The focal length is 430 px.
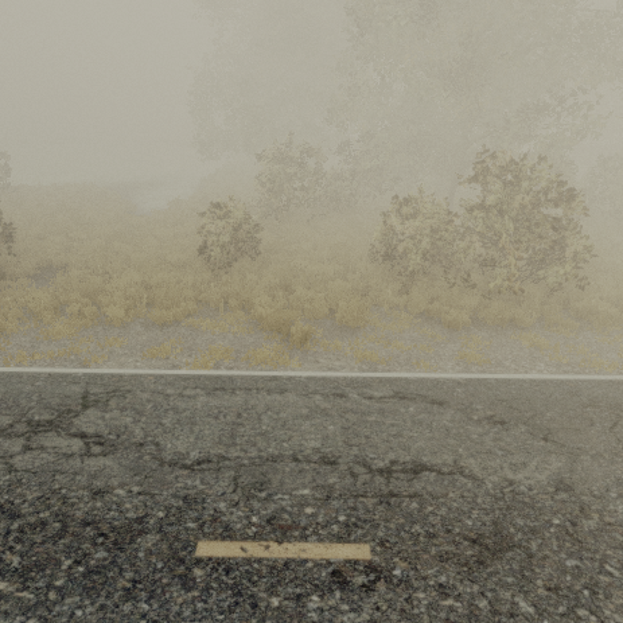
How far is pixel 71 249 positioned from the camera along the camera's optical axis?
15.0 meters

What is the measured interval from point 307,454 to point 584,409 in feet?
14.5

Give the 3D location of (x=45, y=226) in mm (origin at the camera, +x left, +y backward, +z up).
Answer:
(10604, -16850, 3304)

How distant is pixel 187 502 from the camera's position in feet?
15.2

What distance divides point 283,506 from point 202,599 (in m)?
1.29

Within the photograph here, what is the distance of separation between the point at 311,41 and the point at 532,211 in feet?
68.0

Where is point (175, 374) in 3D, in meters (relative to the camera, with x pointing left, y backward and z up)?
(2.40, -7.34, -1.13)

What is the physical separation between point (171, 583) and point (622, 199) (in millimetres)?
22284

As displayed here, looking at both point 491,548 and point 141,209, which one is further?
point 141,209

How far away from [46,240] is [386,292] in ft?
39.5

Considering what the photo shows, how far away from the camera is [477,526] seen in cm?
455

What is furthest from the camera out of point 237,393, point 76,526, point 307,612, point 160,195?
point 160,195

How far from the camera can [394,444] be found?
576 centimetres

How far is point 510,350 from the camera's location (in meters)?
8.97

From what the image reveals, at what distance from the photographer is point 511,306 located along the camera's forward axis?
10405 millimetres

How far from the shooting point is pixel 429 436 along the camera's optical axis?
5959mm

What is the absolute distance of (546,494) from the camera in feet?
16.5

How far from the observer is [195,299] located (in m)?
11.2

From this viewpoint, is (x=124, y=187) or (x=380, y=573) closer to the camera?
(x=380, y=573)

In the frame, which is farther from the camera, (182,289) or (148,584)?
(182,289)

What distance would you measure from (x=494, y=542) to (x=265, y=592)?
94.6 inches

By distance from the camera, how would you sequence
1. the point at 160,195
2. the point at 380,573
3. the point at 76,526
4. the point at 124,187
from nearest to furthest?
the point at 380,573, the point at 76,526, the point at 160,195, the point at 124,187
